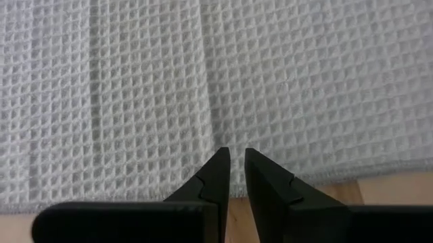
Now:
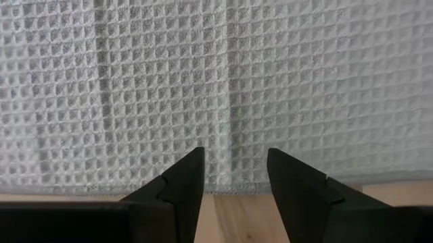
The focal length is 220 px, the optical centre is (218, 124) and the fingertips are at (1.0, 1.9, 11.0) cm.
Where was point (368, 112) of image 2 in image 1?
[347, 103]
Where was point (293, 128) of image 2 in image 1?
[275, 125]
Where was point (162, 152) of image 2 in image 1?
[147, 159]
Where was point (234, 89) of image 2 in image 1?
[213, 92]
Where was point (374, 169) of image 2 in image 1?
[365, 160]
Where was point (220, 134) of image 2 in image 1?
[203, 137]
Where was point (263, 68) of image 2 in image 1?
[239, 71]
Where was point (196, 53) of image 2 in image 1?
[177, 65]
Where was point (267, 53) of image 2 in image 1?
[241, 58]
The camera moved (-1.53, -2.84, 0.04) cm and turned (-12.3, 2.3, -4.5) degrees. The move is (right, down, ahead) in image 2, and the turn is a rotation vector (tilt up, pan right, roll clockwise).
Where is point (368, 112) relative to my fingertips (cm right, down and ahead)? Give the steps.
Same point in image 1: (347, 103)
Lens distortion: small
Corrected for the turn = (347, 103) rotated by (12.3, -2.3, 4.5) degrees = (343, 65)
Shift in y = 65 - 112 = -47 px
Pixels from centre = 65 - 124 = -59 px
Depth = (focal length · move down - pixels from centre · move ahead) / shift = (220 · (-2.84) - (-59) · 0.04) / (-47) = (-624.8 - (-2.36)) / (-47) = -622.44 / (-47) = 13.2 cm
Right of the camera = (x - centre x) · depth / focal length = (368 - 218) · 13.2 / 220 = 9.0 cm
Down from the camera = (y - centre y) · depth / focal length = (112 - 124) · 13.2 / 220 = -0.7 cm
Offset = (right, down, depth) - fingertips = (9.0, -0.7, 13.2) - (1.0, 1.9, 11.0) = (8.0, -2.6, 2.2) cm
Between the fingers? no
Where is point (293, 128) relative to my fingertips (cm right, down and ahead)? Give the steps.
Same point in image 1: (275, 125)
Lens distortion: small
Corrected for the turn = (275, 125) rotated by (12.3, -2.3, 4.5) degrees = (268, 82)
Shift in y = 82 - 128 = -46 px
Pixels from centre = 82 - 124 = -42 px
Depth = (focal length · move down - pixels from centre · move ahead) / shift = (220 · (-2.84) - (-42) · 0.04) / (-46) = (-624.8 - (-1.68)) / (-46) = -623.12 / (-46) = 13.5 cm
Right of the camera = (x - centre x) · depth / focal length = (293 - 218) · 13.5 / 220 = 4.6 cm
Down from the camera = (y - centre y) · depth / focal length = (128 - 124) · 13.5 / 220 = 0.2 cm
Offset = (right, down, depth) - fingertips = (4.6, 0.2, 13.5) - (1.0, 1.9, 11.0) = (3.6, -1.7, 2.5) cm
Between the fingers? no
